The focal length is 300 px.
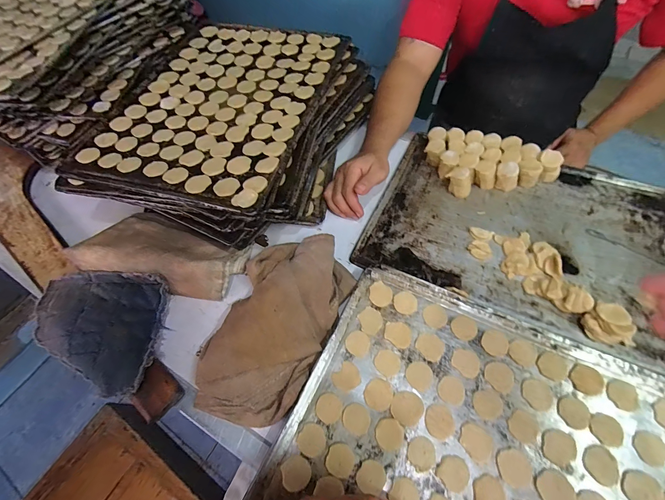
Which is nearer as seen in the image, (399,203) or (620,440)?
(620,440)

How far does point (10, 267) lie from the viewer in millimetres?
552

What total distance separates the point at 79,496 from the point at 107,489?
0.243 ft

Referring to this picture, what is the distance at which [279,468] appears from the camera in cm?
31.5

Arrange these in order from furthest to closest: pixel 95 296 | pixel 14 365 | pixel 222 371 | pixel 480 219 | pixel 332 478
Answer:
pixel 14 365
pixel 480 219
pixel 95 296
pixel 222 371
pixel 332 478

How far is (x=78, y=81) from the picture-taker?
0.542m

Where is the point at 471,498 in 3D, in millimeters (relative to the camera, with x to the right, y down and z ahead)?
(139, 247, 298)

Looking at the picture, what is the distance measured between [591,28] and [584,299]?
0.515 meters

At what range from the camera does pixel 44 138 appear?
0.553 m

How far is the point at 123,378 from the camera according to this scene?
14.05 inches

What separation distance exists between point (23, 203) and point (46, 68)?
0.242m

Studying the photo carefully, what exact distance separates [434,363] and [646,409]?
0.220 metres

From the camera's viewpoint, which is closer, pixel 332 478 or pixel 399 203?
pixel 332 478

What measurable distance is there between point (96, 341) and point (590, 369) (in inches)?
23.99

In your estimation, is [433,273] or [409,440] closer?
[409,440]

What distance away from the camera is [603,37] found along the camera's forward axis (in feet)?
1.841

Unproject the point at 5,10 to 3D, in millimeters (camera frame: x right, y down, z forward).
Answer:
(-627, -458, 575)

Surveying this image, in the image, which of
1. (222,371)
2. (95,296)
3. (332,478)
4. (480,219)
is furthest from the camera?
(480,219)

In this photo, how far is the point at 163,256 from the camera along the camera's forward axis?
427 millimetres

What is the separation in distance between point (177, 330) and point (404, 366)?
0.317m

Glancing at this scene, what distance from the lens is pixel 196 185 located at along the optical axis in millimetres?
402

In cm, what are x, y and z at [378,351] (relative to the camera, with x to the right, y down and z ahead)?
(5.8, 12.8, 37.5)

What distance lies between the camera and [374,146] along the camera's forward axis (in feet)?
1.731
